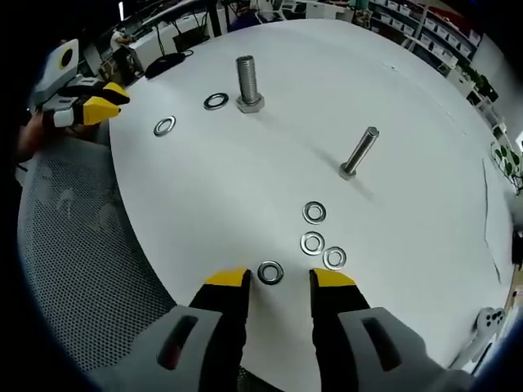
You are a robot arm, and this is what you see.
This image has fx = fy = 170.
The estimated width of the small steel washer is 2.0 centimetres.
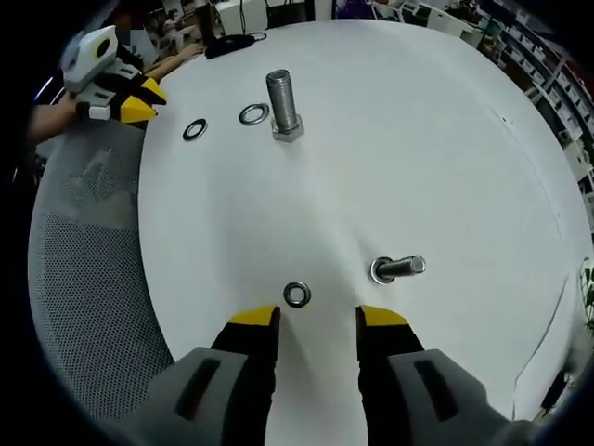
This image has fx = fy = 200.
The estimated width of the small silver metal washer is 1.9 centimetres.
